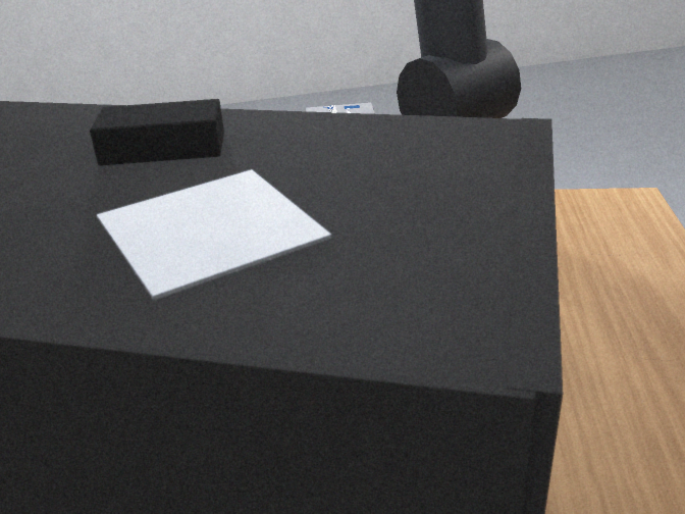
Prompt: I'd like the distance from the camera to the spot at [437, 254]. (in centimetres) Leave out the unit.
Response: 33

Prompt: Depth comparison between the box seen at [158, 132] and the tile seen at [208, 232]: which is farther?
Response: box

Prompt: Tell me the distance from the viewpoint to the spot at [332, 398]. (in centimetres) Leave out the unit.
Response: 27

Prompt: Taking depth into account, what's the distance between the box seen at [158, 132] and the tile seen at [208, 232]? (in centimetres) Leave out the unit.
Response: 10

